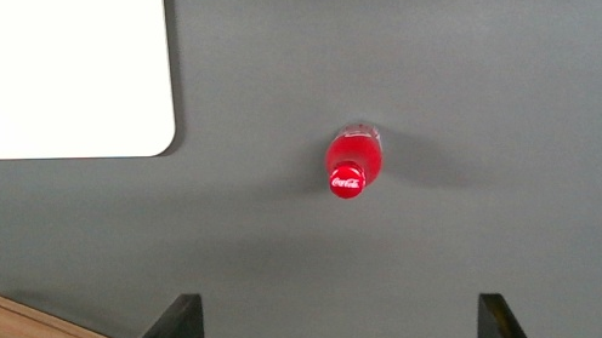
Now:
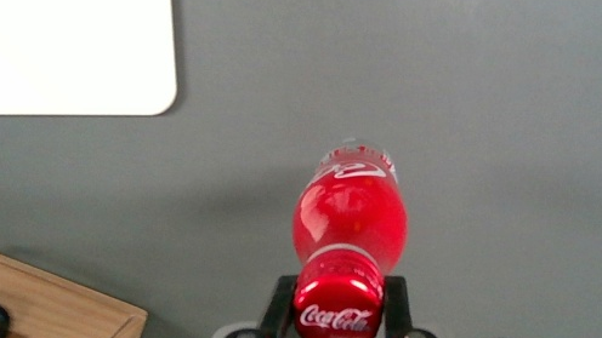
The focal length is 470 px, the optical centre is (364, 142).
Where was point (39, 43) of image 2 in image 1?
[37, 86]
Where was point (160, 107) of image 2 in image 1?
[160, 147]
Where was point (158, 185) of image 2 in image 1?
[160, 228]
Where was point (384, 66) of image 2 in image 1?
[389, 98]
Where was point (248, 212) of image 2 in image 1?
[253, 253]
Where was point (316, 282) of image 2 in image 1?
moved
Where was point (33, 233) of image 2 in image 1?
[37, 278]
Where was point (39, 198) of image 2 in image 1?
[42, 242]
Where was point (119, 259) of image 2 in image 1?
[123, 303]
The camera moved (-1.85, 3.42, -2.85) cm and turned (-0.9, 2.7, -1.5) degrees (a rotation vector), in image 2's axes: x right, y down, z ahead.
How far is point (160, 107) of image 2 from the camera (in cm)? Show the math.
Same point in image 1: (160, 147)
Lens distortion: small
Without the rotation = (160, 147) rotated by (0.9, -2.7, 1.5) degrees = (133, 134)
Disparity in x = 133 - 160 = -27 px
Pixels from centre = 133 - 364 = -231 px
Depth = (focal length · move right - pixels from centre · move ahead) / disparity = (470 · (-1.85) - (-231) · (-2.85)) / (-27) = (-869.5 - 658.35) / (-27) = -1527.85 / (-27) = 56.6 cm
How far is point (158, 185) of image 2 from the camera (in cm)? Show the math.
Same point in image 1: (160, 228)
Lens distortion: small
Without the rotation = (160, 228) rotated by (0.9, -2.7, 1.5) degrees = (132, 216)
Disparity in y = 216 - 185 = 31 px
Pixels from centre = 216 - 142 = 74 px
Depth = (focal length · move down - pixels from centre · move ahead) / disparity = (470 · 3.42 - 74 · (-2.85)) / 31 = (1607.4 - (-210.9)) / 31 = 1818.3 / 31 = 58.7 cm
